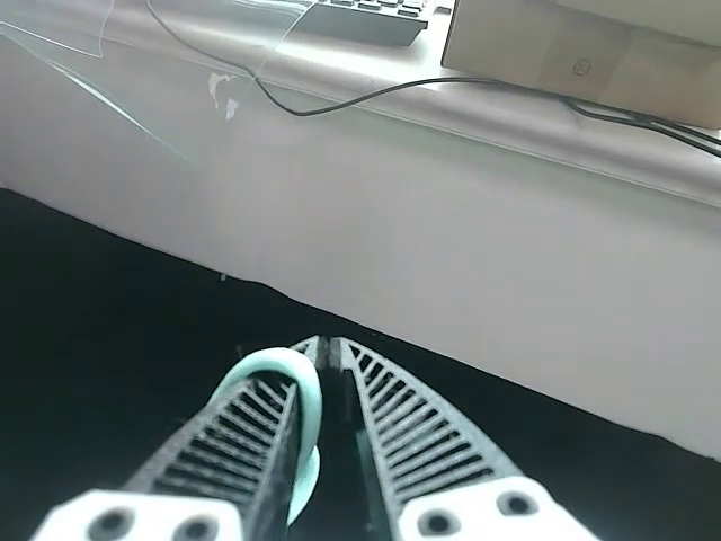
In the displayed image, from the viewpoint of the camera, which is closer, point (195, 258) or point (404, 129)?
point (404, 129)

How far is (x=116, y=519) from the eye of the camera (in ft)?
0.239

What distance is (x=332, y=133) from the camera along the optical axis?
386mm

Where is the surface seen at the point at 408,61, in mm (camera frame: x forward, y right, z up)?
(341, 23, 140)

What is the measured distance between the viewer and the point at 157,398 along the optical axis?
0.465 meters

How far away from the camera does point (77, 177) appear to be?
57.8 cm

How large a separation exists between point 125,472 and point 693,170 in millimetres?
457

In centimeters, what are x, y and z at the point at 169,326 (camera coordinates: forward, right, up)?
(53.2, -21.4, -5.8)

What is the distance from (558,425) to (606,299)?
15.9cm

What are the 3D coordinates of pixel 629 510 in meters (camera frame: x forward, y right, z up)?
(0.427, 0.214, -0.201)

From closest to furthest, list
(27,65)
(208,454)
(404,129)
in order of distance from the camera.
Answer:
(208,454) → (404,129) → (27,65)

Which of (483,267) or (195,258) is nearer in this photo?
(483,267)

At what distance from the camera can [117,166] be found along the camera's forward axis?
0.532 meters

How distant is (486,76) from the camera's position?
12.71 inches

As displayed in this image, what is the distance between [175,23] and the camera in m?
0.364

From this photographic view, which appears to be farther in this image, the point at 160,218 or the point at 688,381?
the point at 160,218

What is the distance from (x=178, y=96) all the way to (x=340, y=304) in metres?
0.244

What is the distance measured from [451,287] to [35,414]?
37.5cm

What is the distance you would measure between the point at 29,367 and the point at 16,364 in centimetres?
1.4

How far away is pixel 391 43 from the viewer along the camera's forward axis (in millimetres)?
356

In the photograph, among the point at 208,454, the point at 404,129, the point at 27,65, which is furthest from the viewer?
the point at 27,65

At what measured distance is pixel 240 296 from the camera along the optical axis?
0.577 metres

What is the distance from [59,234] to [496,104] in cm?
55.4
